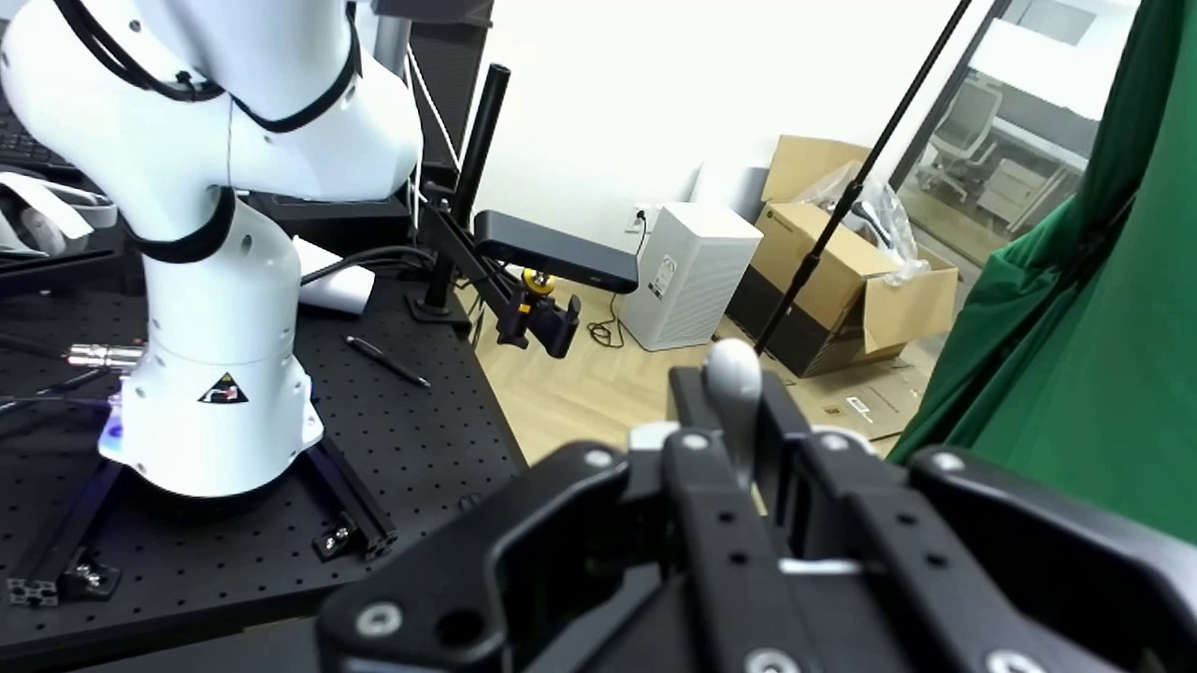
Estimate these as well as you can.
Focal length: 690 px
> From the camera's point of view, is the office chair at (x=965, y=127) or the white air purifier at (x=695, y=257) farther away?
the office chair
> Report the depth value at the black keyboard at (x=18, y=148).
992mm
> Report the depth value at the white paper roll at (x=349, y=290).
910mm
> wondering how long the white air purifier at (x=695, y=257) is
586mm
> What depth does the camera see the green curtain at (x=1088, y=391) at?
900mm
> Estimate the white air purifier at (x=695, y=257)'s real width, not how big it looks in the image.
370mm
